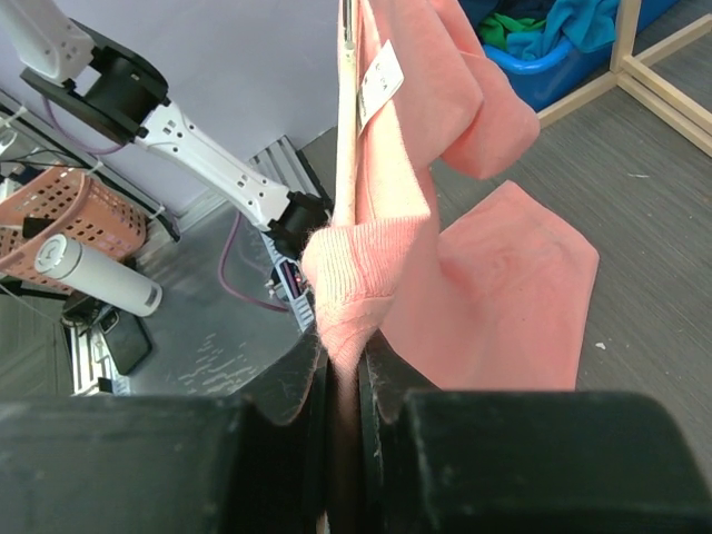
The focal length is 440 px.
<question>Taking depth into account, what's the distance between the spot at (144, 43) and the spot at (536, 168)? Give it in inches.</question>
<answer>Looks like 24.6 inches.</answer>
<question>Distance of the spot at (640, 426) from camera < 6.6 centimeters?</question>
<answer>yep</answer>
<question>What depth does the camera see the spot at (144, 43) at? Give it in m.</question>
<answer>It's 0.665 meters away.</answer>
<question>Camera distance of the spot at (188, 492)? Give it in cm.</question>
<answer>The depth is 3.0 centimeters.</answer>
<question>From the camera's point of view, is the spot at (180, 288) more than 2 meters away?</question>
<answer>nope</answer>
